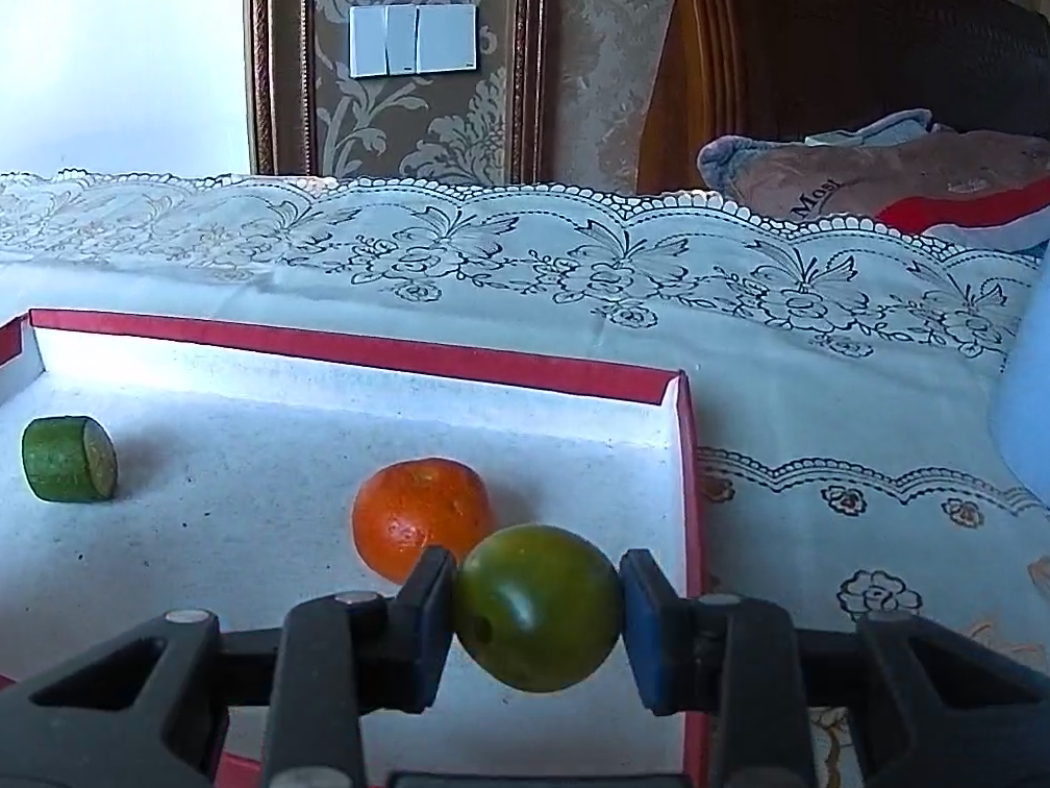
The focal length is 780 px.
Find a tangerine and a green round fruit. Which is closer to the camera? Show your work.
Tangerine: pixel (431, 502), depth: about 23.0 cm
Green round fruit: pixel (541, 606), depth: about 12.6 cm
Compare the depths: 12.6 < 23.0
Answer: green round fruit
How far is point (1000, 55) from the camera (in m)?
1.78
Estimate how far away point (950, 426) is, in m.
0.34
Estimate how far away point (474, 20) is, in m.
0.97
